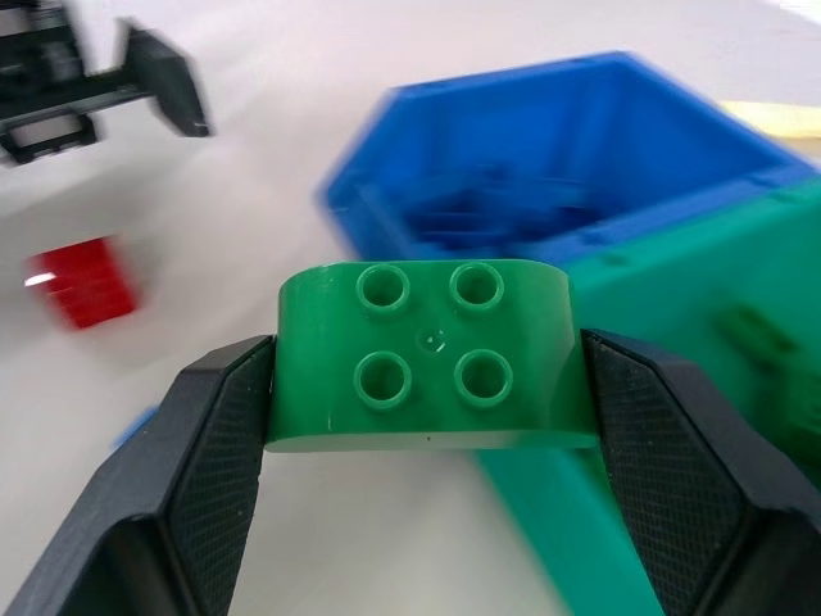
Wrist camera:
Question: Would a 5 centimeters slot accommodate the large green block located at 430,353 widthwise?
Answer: yes

